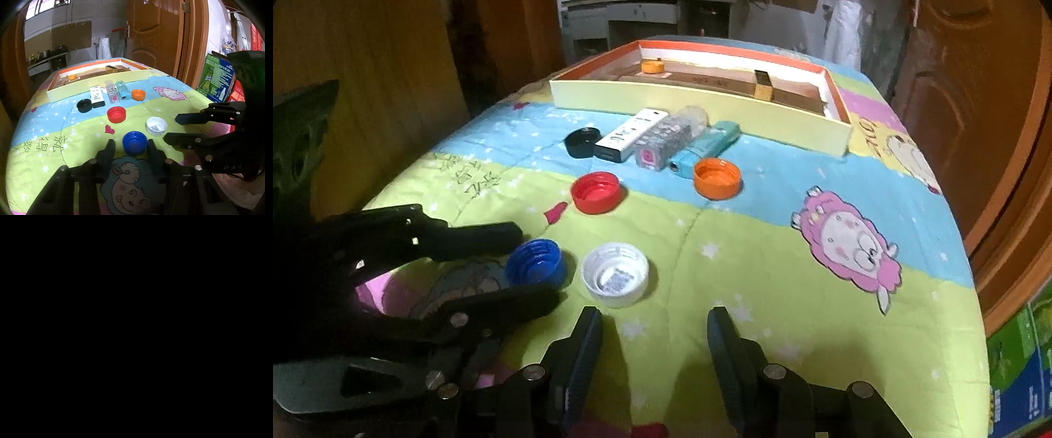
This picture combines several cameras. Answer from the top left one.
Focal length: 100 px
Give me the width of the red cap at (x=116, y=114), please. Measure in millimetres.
30
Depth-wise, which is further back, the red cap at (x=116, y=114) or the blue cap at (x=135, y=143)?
red cap
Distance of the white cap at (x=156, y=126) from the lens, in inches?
5.8
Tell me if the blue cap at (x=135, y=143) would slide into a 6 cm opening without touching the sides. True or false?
True.
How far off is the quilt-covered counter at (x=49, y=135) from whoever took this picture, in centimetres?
12.4
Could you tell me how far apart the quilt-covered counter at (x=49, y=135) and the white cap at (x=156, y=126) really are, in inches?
6.8
